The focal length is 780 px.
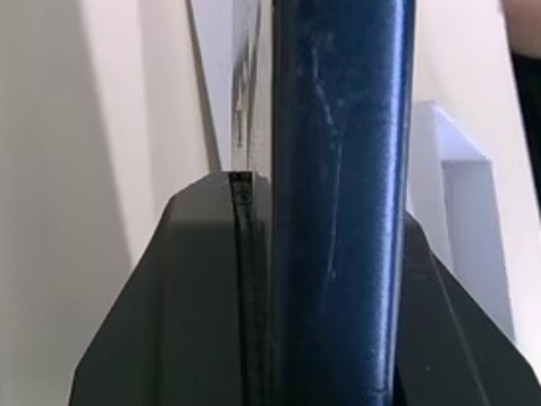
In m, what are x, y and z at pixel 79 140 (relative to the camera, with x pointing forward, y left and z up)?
(0.142, 0.035, 0.011)

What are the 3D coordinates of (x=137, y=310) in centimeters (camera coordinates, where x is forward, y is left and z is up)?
(7.2, 1.2, -1.0)

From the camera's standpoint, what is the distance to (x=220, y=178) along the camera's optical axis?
104 mm

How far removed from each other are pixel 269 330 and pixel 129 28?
11.5 cm

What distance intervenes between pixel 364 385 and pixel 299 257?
0.035 feet

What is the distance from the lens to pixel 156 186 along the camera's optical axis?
0.16 metres

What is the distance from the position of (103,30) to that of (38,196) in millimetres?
41

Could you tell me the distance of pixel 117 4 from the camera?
6.23 inches

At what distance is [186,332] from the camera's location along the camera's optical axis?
2.70 inches

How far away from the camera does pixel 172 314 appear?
7.0 cm

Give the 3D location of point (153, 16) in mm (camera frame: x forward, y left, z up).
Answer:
(170, 26, 41)

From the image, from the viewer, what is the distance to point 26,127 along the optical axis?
12.9 cm

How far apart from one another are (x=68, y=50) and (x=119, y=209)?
0.03 metres

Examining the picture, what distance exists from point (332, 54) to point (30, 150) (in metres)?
0.09

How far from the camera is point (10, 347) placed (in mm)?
119

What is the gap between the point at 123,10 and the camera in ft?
0.53

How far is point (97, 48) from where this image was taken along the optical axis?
5.90 inches
